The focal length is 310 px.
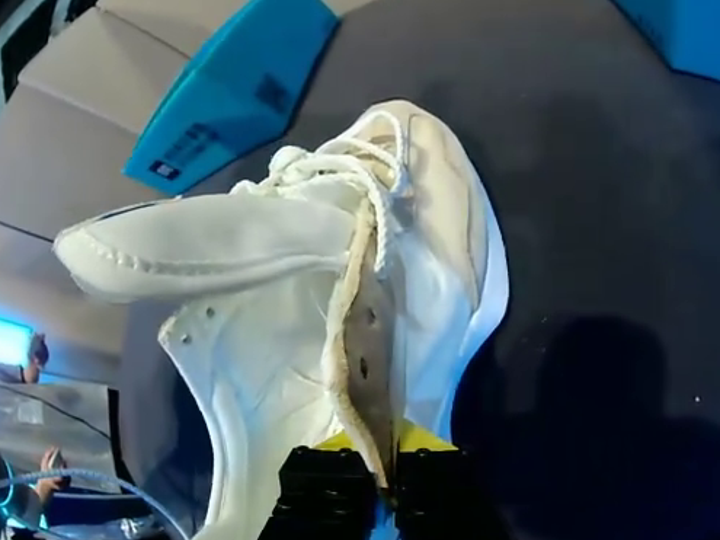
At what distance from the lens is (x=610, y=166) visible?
0.13 meters

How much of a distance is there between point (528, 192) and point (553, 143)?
0.04 m

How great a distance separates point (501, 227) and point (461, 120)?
0.10 meters

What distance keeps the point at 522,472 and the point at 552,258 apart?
115 mm

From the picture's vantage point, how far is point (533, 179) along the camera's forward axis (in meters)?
0.16

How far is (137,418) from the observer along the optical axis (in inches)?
17.44

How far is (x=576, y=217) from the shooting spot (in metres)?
0.14

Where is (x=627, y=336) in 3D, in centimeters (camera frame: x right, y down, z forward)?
(13.1, 2.9, 10.6)

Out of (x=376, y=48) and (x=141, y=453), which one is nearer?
(x=376, y=48)

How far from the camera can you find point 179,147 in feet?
1.22

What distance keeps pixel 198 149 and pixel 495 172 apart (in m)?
0.40

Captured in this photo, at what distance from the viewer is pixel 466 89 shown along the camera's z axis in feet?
0.68

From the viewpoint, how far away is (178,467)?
305mm

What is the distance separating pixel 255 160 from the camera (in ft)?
1.19

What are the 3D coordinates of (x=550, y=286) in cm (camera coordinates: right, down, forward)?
(9.9, 0.6, 13.8)

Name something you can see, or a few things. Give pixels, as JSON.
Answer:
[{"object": "white shoe", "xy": [323, 326]}]

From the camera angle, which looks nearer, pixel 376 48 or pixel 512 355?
pixel 512 355

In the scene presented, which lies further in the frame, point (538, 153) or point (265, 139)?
point (265, 139)
